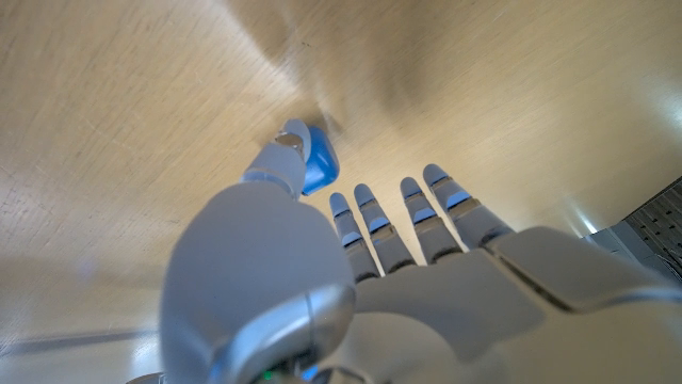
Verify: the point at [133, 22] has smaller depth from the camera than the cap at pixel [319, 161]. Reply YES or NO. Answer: YES
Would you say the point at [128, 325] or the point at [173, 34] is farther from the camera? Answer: point at [128, 325]
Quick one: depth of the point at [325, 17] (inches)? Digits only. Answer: 5.2
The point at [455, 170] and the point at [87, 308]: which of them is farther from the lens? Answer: point at [87, 308]
